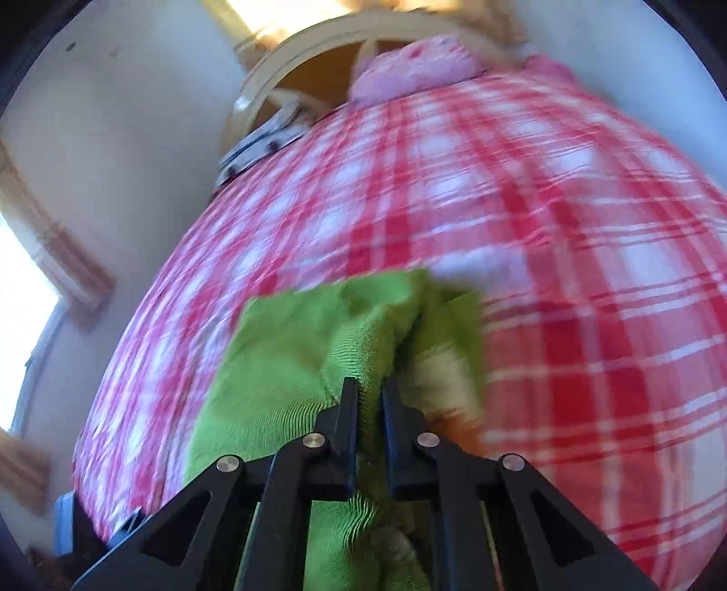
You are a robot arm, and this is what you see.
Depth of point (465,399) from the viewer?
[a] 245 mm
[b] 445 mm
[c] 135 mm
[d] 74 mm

c

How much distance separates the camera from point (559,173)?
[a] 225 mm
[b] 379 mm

a

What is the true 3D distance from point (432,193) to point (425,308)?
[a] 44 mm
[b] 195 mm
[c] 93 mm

b

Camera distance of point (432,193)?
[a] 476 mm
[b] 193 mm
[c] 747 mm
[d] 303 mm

d

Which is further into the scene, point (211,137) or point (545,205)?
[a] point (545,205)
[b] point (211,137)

b

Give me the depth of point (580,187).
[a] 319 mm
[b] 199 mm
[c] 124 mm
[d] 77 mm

b

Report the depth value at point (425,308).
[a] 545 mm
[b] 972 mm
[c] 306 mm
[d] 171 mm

d

